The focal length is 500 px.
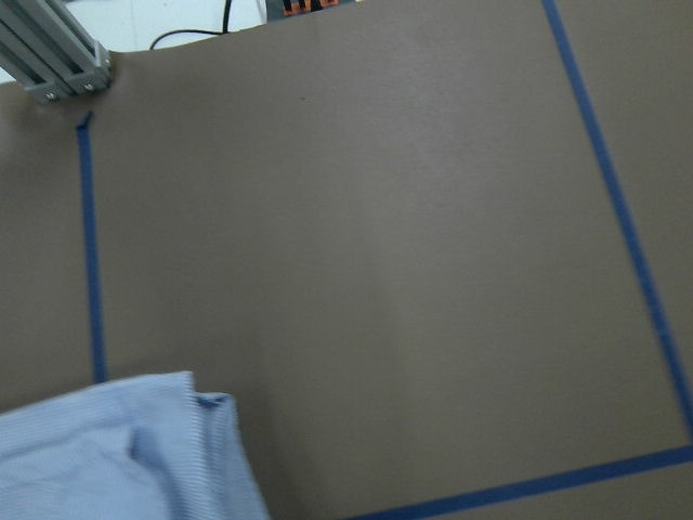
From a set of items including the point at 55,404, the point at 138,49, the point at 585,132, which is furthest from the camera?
the point at 138,49

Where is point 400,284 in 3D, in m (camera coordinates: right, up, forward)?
(0.038, -0.019, 0.366)

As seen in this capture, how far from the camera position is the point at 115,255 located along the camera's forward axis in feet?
1.275

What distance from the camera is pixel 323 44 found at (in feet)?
1.385

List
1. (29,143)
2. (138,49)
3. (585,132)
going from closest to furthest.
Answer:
1. (585,132)
2. (29,143)
3. (138,49)

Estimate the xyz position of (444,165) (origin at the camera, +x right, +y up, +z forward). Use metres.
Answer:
(0.075, 0.072, 0.387)

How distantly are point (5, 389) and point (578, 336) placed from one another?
41.7 cm

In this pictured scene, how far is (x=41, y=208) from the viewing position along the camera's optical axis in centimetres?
40.4

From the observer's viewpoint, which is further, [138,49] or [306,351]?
[138,49]

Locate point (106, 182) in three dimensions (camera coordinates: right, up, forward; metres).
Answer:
(-0.195, 0.061, 0.405)

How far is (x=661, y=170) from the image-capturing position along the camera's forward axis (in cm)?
37.3

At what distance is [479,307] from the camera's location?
0.357 m

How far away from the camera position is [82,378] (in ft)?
1.204

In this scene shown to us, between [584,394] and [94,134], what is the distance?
42.6 cm

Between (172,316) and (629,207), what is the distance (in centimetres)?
34.7

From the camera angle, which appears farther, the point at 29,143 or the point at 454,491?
the point at 29,143

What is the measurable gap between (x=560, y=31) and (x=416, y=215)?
19.7 cm

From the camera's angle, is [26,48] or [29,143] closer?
[26,48]

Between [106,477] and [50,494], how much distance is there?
0.041 metres

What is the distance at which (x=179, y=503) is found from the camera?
1.104 feet

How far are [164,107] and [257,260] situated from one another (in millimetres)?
158

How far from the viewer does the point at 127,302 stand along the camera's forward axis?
0.379 m

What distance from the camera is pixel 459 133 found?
0.393m
